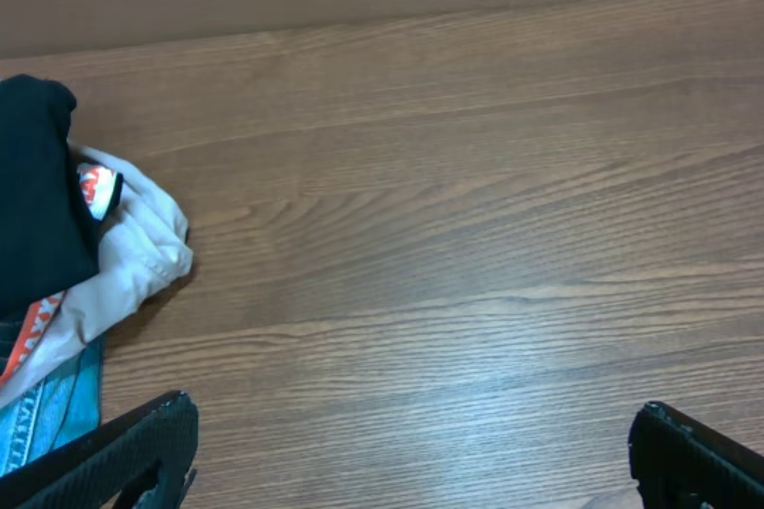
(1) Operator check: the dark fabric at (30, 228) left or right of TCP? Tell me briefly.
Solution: Should be left.
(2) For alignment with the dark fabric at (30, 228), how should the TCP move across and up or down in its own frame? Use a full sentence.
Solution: The gripper should go 224 mm to the left and 30 mm down.
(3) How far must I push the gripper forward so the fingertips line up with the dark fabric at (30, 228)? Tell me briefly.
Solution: About 172 mm along the axis.
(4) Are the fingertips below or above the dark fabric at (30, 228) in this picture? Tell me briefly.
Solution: The fingertips appear below the dark fabric at (30, 228) in the picture.
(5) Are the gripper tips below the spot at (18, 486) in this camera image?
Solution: No.
